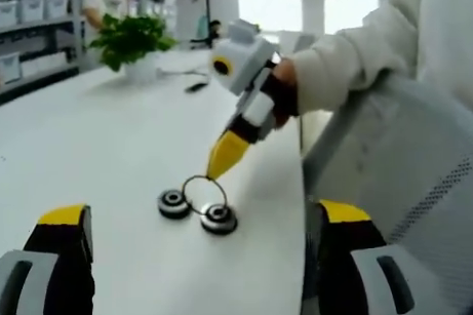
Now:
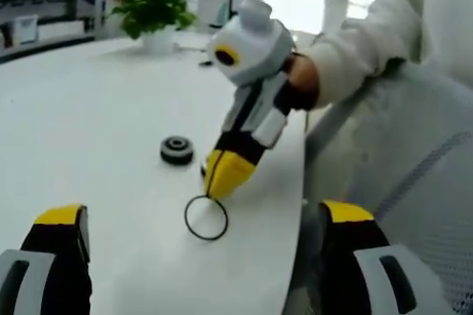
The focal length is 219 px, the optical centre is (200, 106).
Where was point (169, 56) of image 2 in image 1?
[154, 84]
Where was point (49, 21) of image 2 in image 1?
[31, 56]
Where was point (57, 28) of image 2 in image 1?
[40, 62]
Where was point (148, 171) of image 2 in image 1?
[152, 228]
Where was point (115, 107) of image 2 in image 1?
[107, 155]
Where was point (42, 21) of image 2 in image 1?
[24, 57]
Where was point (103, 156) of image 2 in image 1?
[104, 216]
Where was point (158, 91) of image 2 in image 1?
[148, 130]
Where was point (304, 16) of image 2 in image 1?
[282, 16]
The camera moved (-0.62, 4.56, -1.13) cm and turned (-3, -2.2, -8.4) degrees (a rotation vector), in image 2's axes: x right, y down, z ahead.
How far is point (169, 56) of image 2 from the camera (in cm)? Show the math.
Same point in image 1: (154, 84)
Lens distortion: small
Corrected for the turn = (154, 84) rotated by (3, 2.2, 8.4) degrees = (167, 67)
Disparity in y = 67 - 56 = 11 px
Pixels from centre = 67 - 106 = -39 px
Depth = (focal length · move down - pixels from centre · move ahead) / disparity = (219 · 4.56 - (-39) · (-1.13)) / 11 = (998.64 - 44.07) / 11 = 954.57 / 11 = 86.8 cm
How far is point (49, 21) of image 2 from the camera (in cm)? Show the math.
Same point in image 1: (31, 56)
Lens distortion: too large to triangulate
Estimated depth ≈ 213.9 cm
